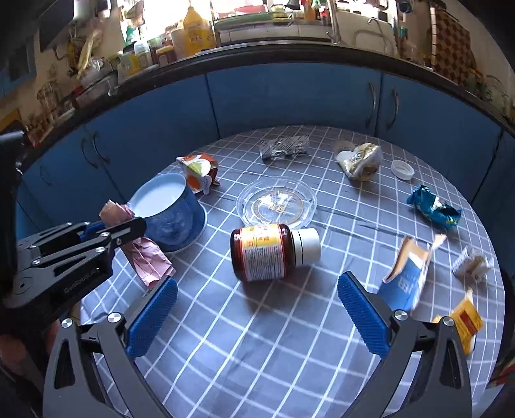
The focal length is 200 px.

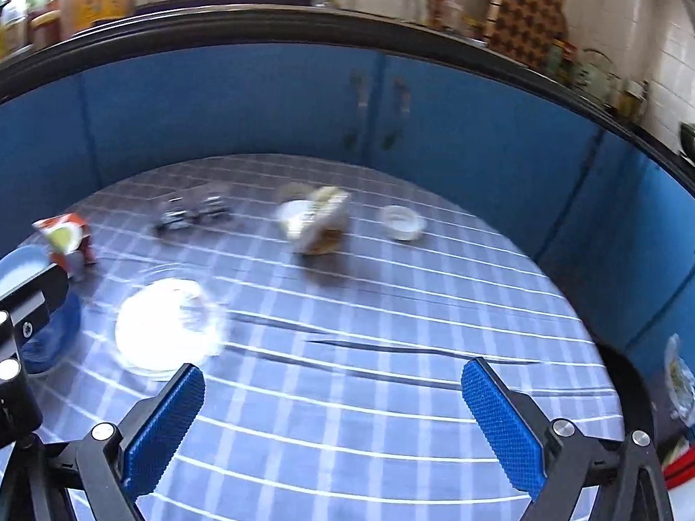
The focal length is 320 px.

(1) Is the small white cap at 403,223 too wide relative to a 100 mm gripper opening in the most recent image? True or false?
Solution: false
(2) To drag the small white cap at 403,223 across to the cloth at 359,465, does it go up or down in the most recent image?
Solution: down
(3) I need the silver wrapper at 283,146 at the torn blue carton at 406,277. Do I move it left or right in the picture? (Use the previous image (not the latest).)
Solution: right
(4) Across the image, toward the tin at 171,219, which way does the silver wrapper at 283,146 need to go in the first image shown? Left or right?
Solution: left
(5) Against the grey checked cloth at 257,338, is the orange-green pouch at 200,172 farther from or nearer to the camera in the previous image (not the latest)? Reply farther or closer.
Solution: farther
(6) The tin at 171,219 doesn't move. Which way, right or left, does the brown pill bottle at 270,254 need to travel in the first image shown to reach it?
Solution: left
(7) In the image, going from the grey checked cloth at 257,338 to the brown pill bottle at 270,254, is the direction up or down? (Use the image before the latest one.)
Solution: up
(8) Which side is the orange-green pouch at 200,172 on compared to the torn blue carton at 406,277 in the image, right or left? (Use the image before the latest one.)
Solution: left
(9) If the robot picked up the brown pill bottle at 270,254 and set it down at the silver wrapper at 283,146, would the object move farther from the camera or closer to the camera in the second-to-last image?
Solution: farther
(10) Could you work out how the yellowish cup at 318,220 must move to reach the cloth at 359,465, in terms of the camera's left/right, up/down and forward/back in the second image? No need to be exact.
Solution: 24 mm right, then 137 mm down, then 77 mm back
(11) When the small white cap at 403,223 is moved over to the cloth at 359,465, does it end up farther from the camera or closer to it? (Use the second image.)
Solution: closer
